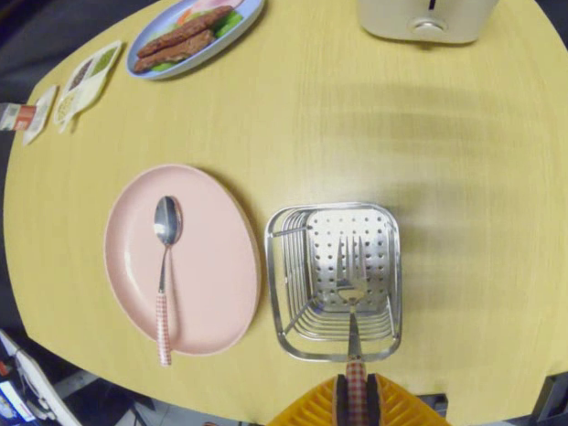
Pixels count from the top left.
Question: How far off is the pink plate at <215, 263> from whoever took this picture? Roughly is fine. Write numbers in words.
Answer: Two hundred eighty-six millimetres

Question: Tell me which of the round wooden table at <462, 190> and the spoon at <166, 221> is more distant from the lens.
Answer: The spoon

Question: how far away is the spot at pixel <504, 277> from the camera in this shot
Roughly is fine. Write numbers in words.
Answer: Two hundred six millimetres

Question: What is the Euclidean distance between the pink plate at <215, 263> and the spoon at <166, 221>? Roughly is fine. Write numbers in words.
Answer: Seventy-five millimetres

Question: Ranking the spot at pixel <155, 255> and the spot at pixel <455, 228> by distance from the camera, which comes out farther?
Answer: The spot at pixel <155, 255>

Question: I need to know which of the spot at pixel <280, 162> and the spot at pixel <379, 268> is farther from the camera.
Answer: The spot at pixel <280, 162>

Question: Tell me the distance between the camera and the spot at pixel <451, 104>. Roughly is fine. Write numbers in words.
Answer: Two hundred thirty-four millimetres

